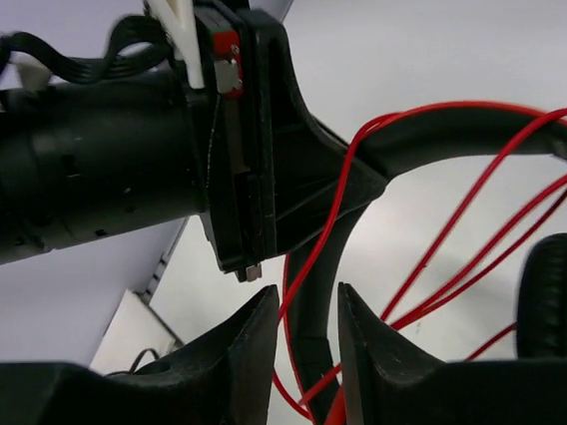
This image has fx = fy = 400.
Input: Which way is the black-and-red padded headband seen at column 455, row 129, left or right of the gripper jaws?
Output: Right
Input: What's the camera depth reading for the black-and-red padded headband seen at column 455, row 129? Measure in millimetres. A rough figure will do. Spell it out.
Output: One hundred sixty-eight millimetres
